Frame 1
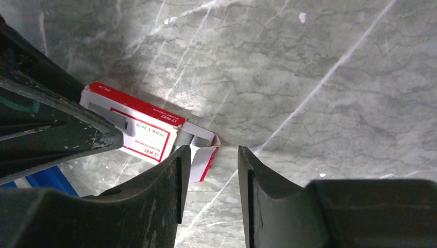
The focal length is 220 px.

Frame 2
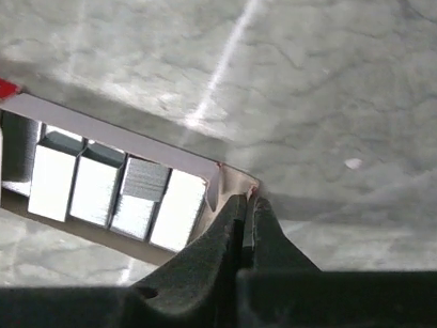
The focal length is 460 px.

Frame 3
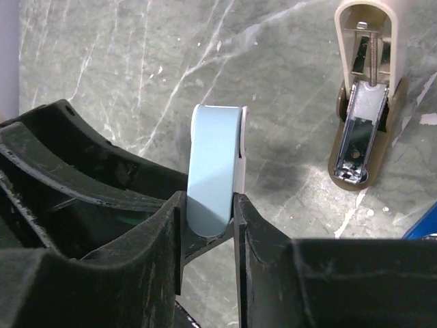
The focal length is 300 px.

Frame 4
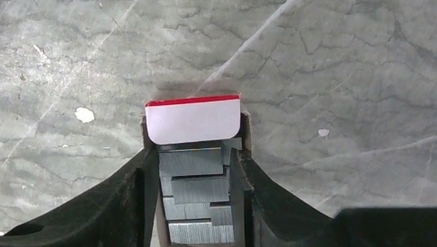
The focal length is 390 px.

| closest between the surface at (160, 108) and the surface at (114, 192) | The surface at (114, 192) |
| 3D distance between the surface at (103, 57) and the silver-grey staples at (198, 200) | 6.9 cm |
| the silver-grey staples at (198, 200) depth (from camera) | 16.4 cm |
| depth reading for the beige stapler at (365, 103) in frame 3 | 14.5 cm |
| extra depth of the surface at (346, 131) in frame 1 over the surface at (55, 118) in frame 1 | 3.3 cm |
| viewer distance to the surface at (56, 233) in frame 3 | 13.3 cm |
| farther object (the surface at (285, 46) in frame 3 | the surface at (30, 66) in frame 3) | The surface at (30, 66) in frame 3 |
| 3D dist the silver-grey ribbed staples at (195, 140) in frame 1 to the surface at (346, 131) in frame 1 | 10.1 cm |
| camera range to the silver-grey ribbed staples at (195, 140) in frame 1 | 15.5 cm |
